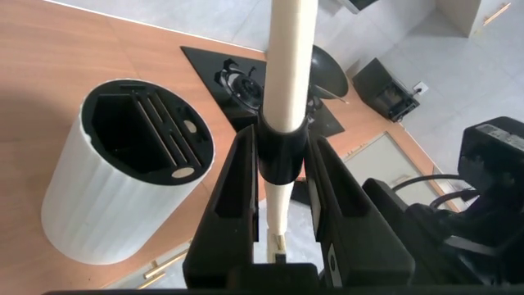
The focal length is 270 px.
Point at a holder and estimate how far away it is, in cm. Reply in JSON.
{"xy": [123, 238], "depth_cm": 26.3}
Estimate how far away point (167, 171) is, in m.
0.226
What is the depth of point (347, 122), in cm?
122.0
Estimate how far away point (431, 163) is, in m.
1.645
